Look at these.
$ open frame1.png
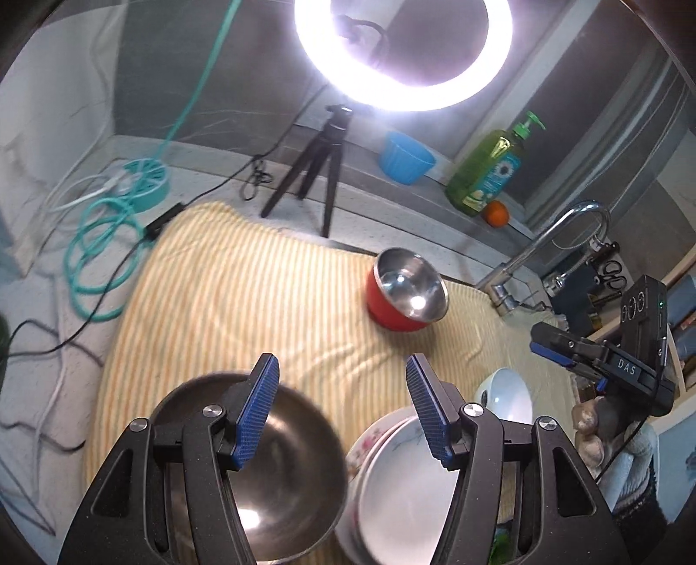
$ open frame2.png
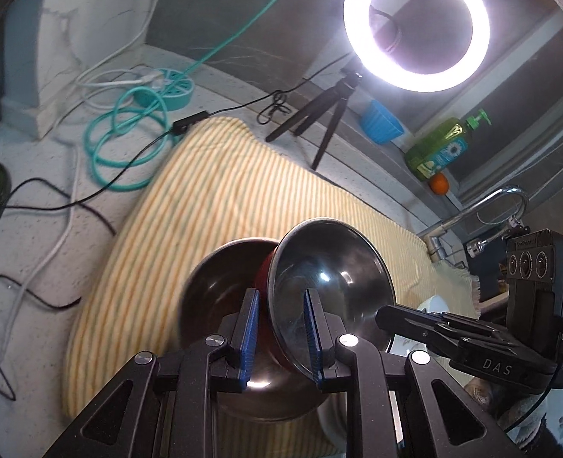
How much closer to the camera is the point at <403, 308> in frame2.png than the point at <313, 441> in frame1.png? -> 2.6 centimetres.
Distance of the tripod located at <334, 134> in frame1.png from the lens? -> About 29.7 centimetres.
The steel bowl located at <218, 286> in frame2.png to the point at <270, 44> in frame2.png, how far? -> About 43.1 centimetres.
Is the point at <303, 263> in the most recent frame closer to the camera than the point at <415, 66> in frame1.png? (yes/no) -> Yes.
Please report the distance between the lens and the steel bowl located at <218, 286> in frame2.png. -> About 16.2 centimetres.
